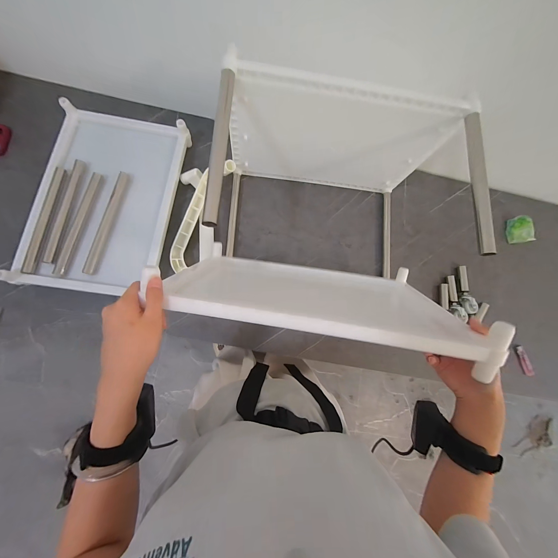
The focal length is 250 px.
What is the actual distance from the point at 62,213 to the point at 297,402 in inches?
25.65

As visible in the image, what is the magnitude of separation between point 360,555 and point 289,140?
2.054 feet

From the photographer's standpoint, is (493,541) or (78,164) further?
(78,164)

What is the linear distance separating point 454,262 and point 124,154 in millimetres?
943

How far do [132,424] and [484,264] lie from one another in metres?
0.937

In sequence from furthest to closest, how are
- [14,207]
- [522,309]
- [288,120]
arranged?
1. [522,309]
2. [14,207]
3. [288,120]

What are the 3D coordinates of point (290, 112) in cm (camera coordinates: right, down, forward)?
(2.2, -32.1, 47.4)

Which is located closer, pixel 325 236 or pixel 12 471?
pixel 325 236

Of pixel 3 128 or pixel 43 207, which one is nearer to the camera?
pixel 43 207

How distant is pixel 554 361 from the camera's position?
0.774m

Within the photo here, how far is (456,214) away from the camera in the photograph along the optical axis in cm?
72.6

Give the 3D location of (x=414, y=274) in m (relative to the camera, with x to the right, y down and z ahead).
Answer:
(0.375, -0.012, 0.683)

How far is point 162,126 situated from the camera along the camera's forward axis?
0.660m

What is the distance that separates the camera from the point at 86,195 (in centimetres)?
57.9

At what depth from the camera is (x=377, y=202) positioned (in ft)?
2.314

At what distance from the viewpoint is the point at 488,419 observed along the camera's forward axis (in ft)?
1.063

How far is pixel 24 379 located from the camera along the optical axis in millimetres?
1154

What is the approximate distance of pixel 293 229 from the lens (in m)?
0.671

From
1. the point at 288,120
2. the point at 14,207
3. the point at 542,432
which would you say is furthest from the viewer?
the point at 542,432

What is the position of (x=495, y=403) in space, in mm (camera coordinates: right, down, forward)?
(280, 160, 318)

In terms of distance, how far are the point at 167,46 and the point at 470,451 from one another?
1208mm

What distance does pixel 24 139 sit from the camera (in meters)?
0.637

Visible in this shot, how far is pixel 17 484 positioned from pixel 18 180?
1390 mm
